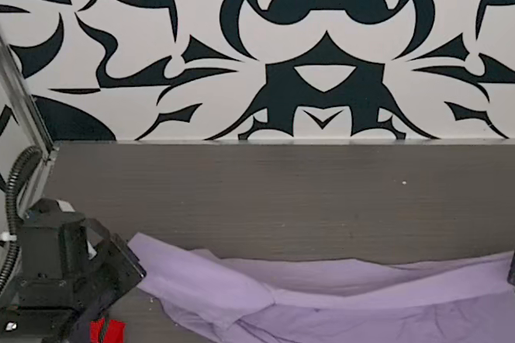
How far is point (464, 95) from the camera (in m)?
1.19
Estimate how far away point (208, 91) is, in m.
1.18
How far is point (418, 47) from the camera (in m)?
1.11
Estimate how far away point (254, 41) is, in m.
1.10
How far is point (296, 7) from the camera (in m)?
1.05
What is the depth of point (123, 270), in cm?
68.6
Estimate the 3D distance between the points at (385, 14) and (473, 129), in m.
0.35
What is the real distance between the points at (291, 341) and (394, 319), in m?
0.18
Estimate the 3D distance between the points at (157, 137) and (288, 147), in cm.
28.5
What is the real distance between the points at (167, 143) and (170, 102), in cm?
10.1
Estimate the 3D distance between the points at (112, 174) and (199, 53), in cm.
34.2
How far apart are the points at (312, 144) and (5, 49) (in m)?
0.61
